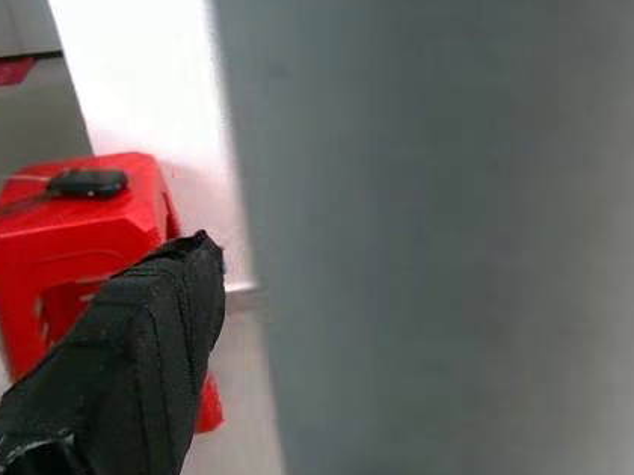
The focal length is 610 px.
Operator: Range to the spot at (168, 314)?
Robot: Approximately 83 millimeters
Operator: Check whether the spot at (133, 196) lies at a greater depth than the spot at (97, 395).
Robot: Yes
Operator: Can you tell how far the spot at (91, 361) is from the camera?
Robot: Approximately 71 millimeters
